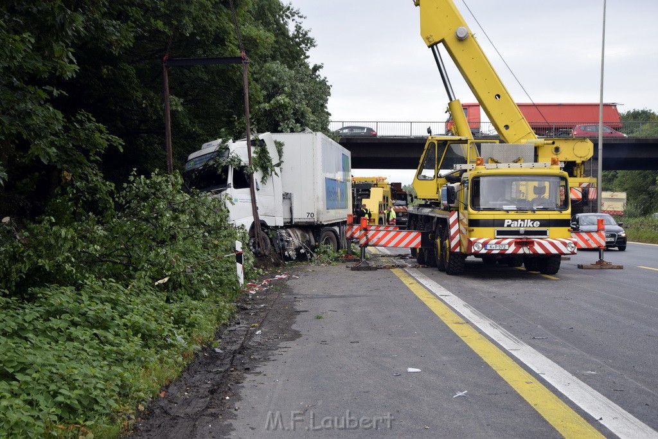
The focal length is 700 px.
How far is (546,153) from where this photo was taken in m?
17.0

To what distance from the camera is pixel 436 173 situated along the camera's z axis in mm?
18422

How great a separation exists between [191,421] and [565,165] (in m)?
14.2

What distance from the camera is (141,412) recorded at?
525 centimetres

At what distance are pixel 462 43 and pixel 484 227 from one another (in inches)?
217

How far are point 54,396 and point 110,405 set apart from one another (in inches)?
15.2

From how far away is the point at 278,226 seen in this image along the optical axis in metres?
19.1

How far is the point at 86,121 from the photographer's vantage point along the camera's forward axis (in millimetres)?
12938

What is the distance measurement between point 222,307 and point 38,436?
18.0ft

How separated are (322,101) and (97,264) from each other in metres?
29.6

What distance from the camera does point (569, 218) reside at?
583 inches

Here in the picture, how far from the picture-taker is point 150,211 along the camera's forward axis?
10.8 m

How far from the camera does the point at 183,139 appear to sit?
22750mm

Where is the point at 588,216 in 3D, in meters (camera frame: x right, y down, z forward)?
(10.17, -0.10, 27.25)

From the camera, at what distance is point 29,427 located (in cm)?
437

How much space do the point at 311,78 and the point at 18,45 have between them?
3334cm

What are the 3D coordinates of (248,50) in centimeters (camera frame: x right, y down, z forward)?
(-249, -526, 2169)

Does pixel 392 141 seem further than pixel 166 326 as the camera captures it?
Yes

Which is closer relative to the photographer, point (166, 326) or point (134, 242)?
point (166, 326)

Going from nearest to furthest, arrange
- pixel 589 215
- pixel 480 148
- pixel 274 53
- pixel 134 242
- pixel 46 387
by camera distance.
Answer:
pixel 46 387, pixel 134 242, pixel 480 148, pixel 589 215, pixel 274 53

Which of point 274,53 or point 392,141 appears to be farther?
point 392,141

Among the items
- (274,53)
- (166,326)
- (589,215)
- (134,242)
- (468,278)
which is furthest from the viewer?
(274,53)

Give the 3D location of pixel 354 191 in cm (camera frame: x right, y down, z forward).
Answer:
(160, -178, 4384)
